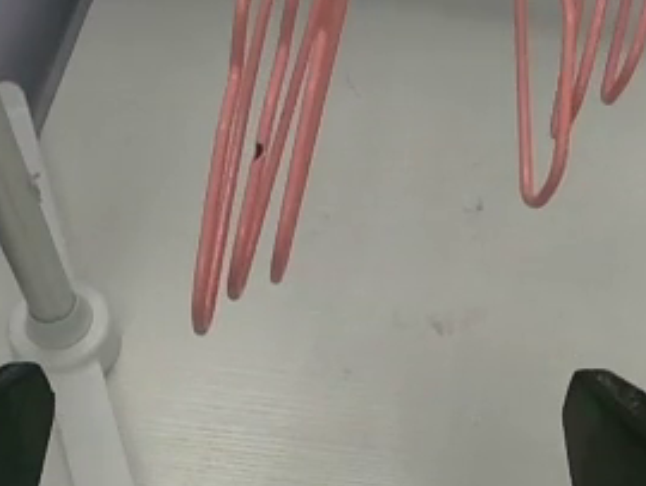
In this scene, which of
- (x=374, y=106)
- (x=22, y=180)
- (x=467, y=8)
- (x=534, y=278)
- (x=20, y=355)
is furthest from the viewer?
(x=467, y=8)

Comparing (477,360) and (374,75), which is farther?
(374,75)

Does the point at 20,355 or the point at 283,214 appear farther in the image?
the point at 283,214

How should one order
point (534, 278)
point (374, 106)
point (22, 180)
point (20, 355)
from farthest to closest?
point (374, 106) > point (534, 278) > point (20, 355) > point (22, 180)

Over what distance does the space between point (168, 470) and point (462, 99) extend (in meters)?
0.317

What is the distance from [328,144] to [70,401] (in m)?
0.237

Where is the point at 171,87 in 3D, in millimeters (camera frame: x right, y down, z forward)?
(-103, -106, 644)

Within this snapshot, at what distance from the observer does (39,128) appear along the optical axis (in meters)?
0.635

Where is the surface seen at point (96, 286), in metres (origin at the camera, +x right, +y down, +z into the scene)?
(-0.134, 0.026, 0.557)

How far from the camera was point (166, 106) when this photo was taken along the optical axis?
63.5cm

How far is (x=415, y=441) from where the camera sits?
503mm

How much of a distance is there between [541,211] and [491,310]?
0.081 metres

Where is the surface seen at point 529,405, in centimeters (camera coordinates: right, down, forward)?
(11.5, 9.0, 51.5)

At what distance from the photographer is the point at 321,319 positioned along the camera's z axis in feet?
1.789

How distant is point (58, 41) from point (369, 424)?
15.48 inches

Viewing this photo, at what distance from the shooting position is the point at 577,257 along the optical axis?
570 mm

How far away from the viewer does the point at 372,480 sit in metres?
0.491

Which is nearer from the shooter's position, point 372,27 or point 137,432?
point 137,432

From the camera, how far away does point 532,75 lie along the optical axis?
655 mm

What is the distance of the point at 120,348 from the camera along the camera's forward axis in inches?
20.94

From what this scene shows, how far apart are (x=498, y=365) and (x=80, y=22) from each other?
397 millimetres

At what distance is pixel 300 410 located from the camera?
0.513 meters

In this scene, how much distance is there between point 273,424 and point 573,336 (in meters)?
0.180
